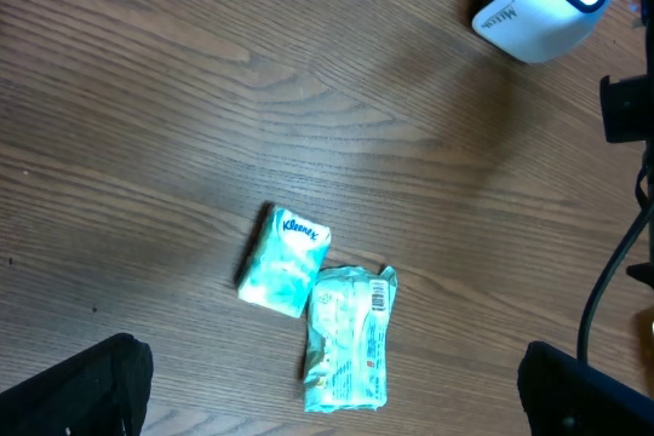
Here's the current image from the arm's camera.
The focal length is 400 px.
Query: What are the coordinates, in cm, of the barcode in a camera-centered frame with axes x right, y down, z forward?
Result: (4.1, 5.7, 33.2)
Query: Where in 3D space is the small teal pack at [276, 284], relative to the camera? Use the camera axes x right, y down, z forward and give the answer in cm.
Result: (-4.0, 5.0, 29.6)
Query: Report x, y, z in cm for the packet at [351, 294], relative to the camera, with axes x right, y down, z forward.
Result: (1.7, 6.3, 32.3)
